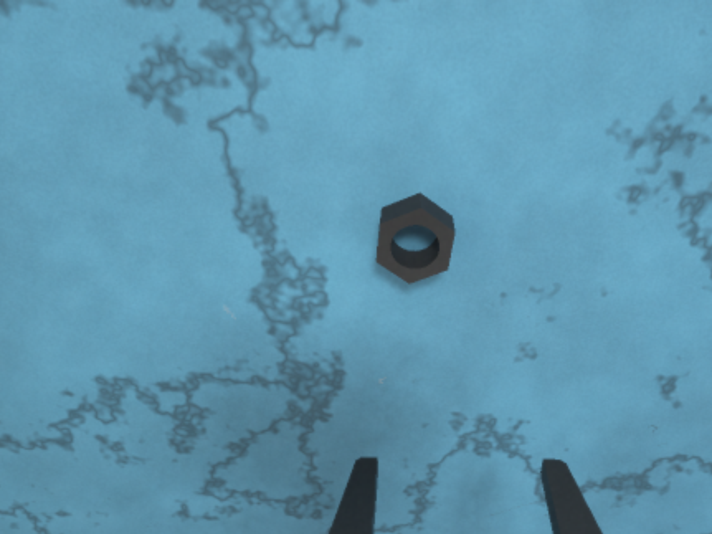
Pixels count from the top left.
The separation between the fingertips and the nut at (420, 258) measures 5.8 centimeters.
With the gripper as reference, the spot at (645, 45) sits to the right.
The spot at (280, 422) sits 9.0 centimeters from the gripper's fingertips.
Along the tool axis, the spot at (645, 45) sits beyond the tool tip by 5.9 centimeters.
